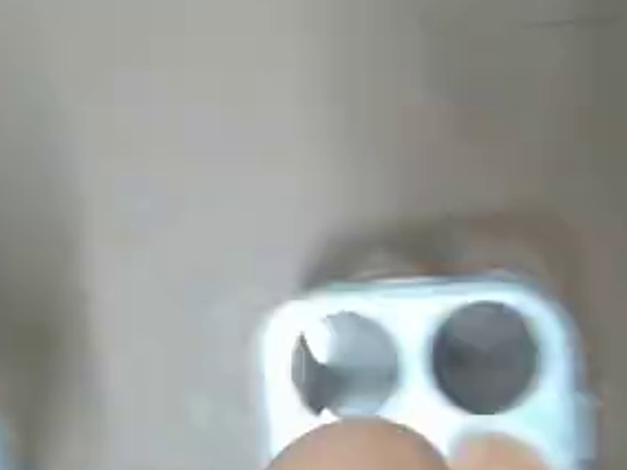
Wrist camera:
pixel (270, 272) depth (from camera):
0.317 metres
closer to camera (pixel (338, 424) vs pixel (137, 276)):
pixel (338, 424)
pixel (614, 51) distance from viewpoint:
0.287 metres
depth at pixel (522, 321):
0.284 metres
pixel (314, 179) observed depth:
0.310 metres
pixel (614, 51)–pixel (270, 272) distance:
0.145 metres
